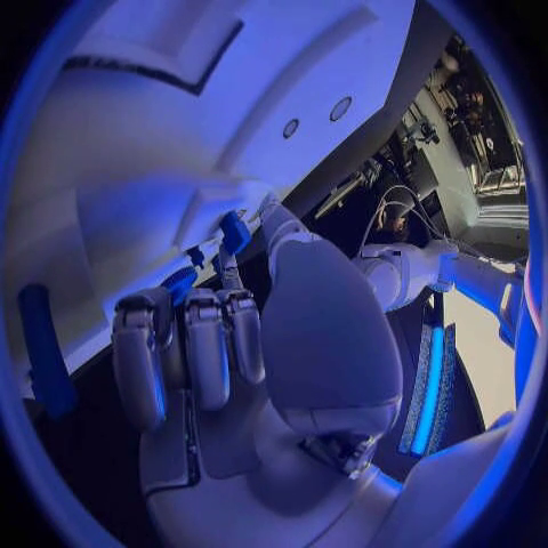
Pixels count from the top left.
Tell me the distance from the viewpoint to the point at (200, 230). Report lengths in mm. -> Looks like 111mm.
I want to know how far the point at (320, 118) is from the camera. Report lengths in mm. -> The camera is 85mm from the point at (320, 118).
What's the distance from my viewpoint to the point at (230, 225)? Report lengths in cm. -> Estimated at 11.7cm.
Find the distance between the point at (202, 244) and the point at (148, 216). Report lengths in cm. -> 9.1cm
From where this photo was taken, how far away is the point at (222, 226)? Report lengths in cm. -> The point at (222, 226) sits about 12.2cm away.
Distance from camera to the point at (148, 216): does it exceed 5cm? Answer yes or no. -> yes
